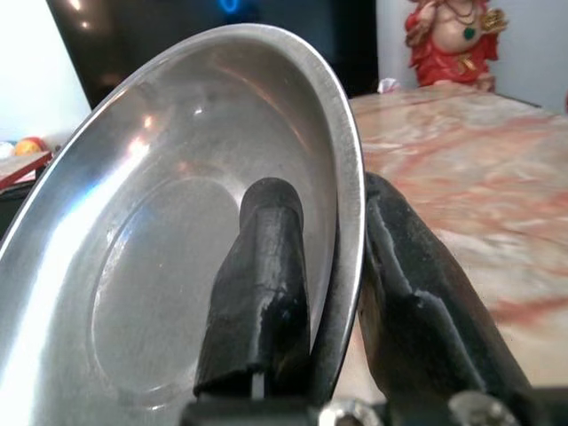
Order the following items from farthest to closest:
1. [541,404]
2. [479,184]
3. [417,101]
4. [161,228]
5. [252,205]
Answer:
[417,101] > [479,184] > [161,228] > [252,205] > [541,404]

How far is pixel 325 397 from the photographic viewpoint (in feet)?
0.203

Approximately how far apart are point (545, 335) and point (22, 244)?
32.5 centimetres

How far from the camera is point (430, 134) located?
60.7 centimetres

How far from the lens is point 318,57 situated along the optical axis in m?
0.107

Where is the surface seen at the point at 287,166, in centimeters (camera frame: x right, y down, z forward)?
(0.1, -1.6, 13.0)

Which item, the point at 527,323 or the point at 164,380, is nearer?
the point at 164,380

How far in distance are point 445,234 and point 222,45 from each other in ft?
0.963

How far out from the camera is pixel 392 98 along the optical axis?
0.879 m

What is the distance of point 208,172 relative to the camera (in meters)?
0.168

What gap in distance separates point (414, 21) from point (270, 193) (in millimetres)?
1345

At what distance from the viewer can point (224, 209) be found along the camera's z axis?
151 mm

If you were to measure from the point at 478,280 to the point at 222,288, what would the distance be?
0.293 metres

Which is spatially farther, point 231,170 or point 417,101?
point 417,101

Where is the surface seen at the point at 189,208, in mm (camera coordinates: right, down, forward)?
(-43, -1, 165)

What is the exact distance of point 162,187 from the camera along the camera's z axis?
0.185 metres

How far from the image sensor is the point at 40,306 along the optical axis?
179mm

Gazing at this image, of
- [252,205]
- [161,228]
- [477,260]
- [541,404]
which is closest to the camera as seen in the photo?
[541,404]

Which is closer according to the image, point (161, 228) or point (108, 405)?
point (108, 405)

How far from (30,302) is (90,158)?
0.079 m

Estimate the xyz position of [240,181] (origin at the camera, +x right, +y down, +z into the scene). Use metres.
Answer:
(-0.018, -0.012, 0.150)

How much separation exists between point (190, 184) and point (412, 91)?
86.9cm

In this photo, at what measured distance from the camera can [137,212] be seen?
7.41 inches
